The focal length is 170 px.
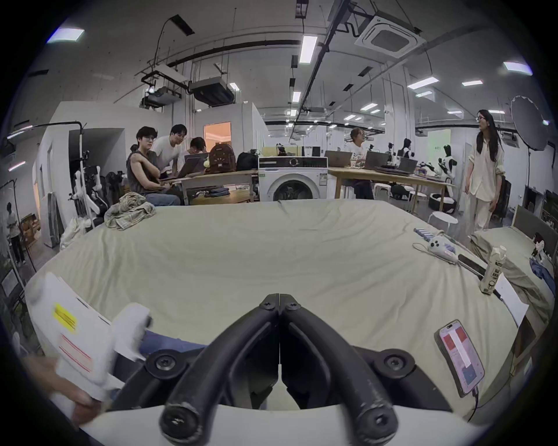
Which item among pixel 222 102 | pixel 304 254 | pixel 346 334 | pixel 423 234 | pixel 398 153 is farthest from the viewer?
pixel 222 102

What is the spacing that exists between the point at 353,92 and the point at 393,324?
925.7 centimetres

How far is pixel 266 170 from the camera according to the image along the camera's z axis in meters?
1.294

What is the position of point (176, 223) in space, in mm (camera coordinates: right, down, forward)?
(-476, 3, 675)

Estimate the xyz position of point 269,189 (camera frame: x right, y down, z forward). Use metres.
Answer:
(-0.079, -0.279, 1.359)

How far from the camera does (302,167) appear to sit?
1.277m

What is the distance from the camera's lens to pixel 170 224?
2.195 feet

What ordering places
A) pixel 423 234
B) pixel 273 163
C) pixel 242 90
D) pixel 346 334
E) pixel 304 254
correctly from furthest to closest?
1. pixel 242 90
2. pixel 273 163
3. pixel 423 234
4. pixel 304 254
5. pixel 346 334

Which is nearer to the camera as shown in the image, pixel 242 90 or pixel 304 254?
pixel 304 254

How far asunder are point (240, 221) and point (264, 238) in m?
0.200

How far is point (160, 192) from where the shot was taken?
1.429 m

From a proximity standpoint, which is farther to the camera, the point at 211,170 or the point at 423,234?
the point at 211,170

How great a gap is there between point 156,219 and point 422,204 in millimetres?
4298

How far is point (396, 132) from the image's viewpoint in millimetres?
4369

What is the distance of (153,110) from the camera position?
358.3 centimetres

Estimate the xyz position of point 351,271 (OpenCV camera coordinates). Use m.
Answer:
(0.170, 0.115, 0.355)

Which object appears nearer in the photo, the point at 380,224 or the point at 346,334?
the point at 346,334

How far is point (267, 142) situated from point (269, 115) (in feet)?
4.625

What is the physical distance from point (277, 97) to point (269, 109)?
74.0 cm

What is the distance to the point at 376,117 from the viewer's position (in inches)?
231.42

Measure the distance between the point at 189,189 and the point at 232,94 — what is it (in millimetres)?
5410

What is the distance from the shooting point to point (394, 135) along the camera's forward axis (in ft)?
14.594

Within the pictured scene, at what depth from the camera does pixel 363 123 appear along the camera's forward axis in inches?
255.33
